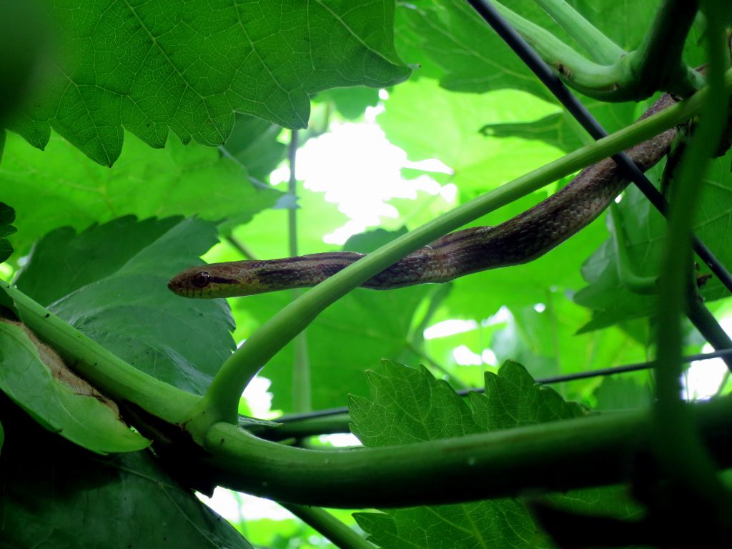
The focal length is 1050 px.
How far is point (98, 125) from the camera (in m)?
0.364
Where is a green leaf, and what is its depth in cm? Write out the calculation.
Pixel: (135, 294)
Edge pixels: (43, 239), (229, 353)
Apparent size = sqrt((229 - 43)^2 + (353 - 239)^2) = 218 px
True size: about 8.5 cm
Distance = focal length * true size / apparent size = 1050 * 8.5 / 218 = 40.9 cm
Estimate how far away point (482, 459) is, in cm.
26.1
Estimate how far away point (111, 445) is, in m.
0.309
